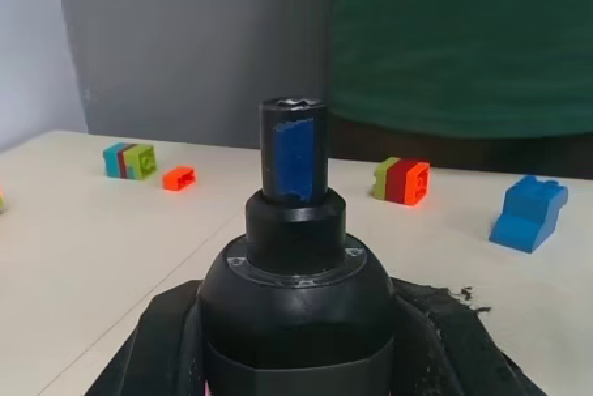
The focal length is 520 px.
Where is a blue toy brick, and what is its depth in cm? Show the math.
Pixel: (532, 207)
Opposite edges: (517, 248), (542, 182)
Span in the image = √((542 − 517)² + (248 − 182)²) = 71 px
Real span ≈ 5.0 cm
Distance from the camera = focal length × real span ÷ span in the image = 520 × 5.0 ÷ 71 = 36.6 cm
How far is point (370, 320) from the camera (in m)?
0.078
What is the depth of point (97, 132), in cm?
84.1
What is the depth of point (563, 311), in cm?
30.9
